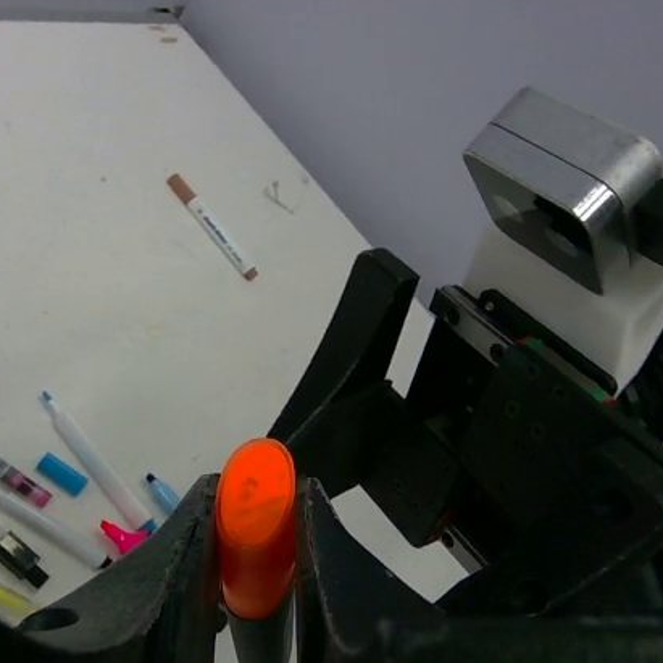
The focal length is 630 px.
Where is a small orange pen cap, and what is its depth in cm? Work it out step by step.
Position in the image: (255, 526)
Edge pixels: (256, 439), (256, 618)
Size in pixels = 618 - 439 = 179 px
Physical size: about 3.6 cm
Distance = focal length * physical size / size in pixels = 630 * 3.6 / 179 = 12.7 cm
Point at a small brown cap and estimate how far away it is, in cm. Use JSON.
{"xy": [176, 184], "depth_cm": 58.8}
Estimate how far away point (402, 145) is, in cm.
74.1
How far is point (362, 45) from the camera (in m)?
0.719
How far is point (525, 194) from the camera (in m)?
0.144
